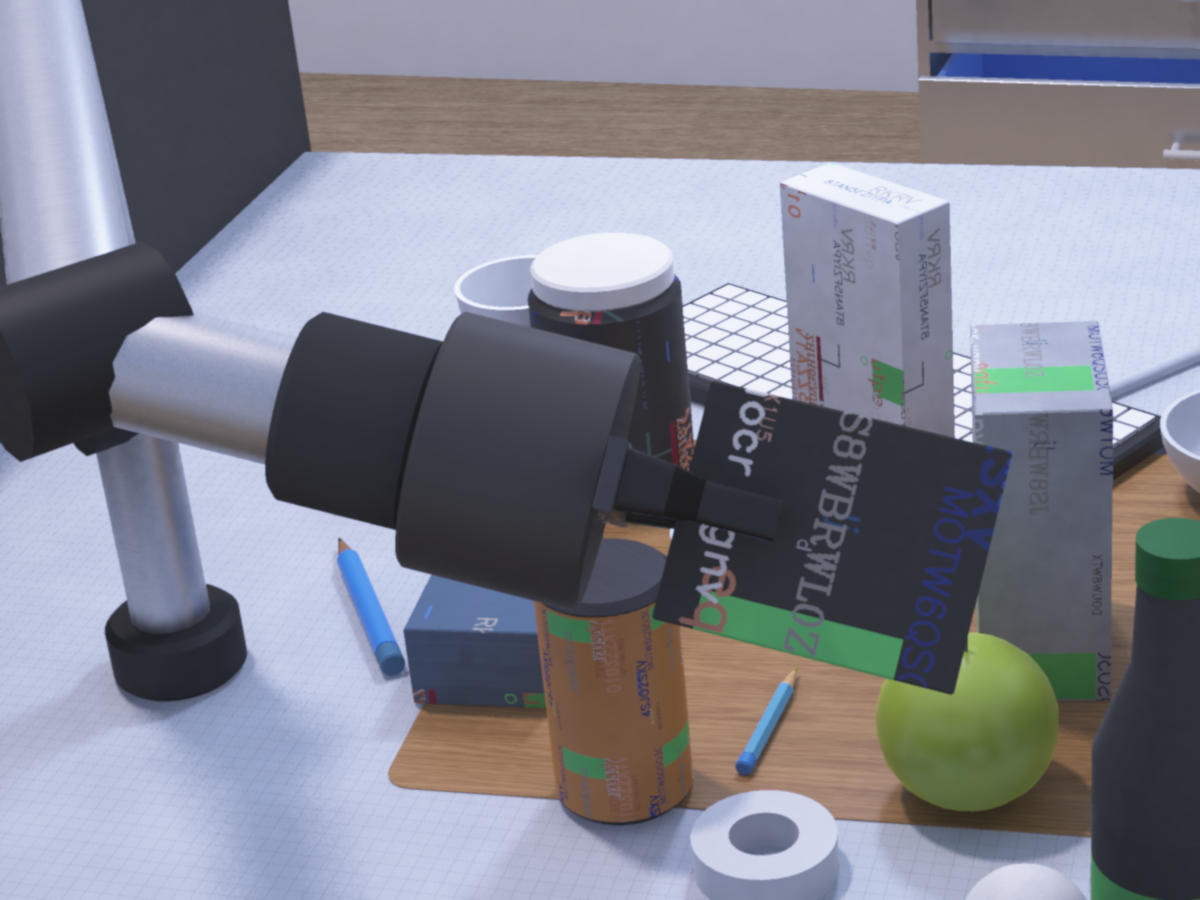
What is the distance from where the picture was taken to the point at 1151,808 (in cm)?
88.3

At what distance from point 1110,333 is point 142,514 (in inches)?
25.99

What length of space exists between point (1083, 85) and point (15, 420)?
2.25m

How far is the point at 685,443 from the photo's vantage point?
138.9 centimetres

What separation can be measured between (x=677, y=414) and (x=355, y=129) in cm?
260.9

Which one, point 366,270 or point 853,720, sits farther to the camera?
point 366,270

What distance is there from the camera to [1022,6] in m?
2.89

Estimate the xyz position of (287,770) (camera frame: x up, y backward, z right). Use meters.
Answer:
(-0.159, -1.188, -0.155)

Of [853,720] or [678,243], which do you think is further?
[678,243]

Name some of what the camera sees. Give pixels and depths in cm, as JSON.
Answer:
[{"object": "pencil", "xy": [766, 725], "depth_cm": 117.0}, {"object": "can", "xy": [616, 693], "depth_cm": 108.3}]

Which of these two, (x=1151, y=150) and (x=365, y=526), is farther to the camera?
(x=1151, y=150)

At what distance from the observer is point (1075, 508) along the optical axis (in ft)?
3.70

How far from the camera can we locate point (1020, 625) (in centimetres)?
116.1

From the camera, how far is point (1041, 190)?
176.9 centimetres

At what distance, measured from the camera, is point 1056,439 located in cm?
111.2

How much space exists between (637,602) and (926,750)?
5.73 inches

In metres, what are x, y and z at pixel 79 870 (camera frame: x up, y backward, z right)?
(-0.199, -1.130, -0.246)

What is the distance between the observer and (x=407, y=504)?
719 millimetres
